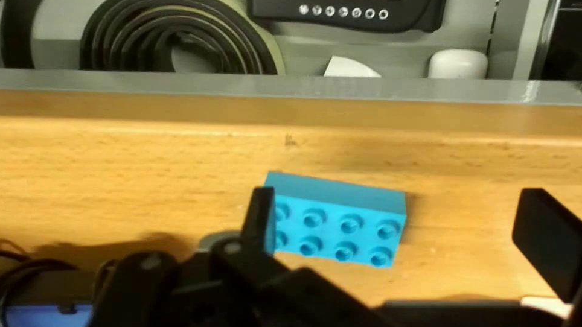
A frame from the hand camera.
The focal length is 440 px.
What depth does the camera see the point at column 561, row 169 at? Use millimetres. 183
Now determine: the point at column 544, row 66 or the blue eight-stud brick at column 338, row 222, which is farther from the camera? point at column 544, row 66
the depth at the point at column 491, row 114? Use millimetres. 201
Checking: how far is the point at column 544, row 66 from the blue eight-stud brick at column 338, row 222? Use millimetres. 194
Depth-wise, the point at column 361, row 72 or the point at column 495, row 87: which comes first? point at column 495, row 87
